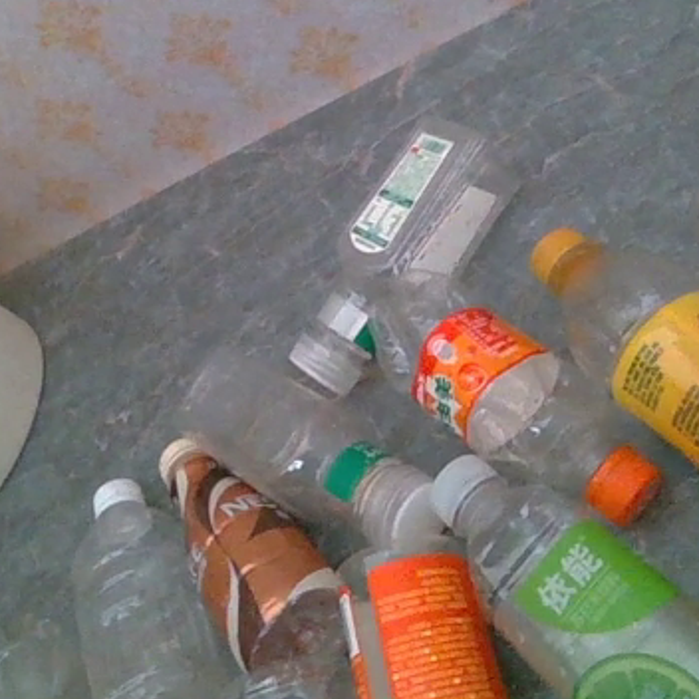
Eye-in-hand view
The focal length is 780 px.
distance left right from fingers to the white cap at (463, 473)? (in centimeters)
Approximately 5.9 centimeters to the right.
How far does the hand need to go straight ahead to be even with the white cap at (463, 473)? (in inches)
Looks like 7.7 inches.
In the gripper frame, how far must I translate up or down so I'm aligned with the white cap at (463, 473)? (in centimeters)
It's 16.6 centimeters down.
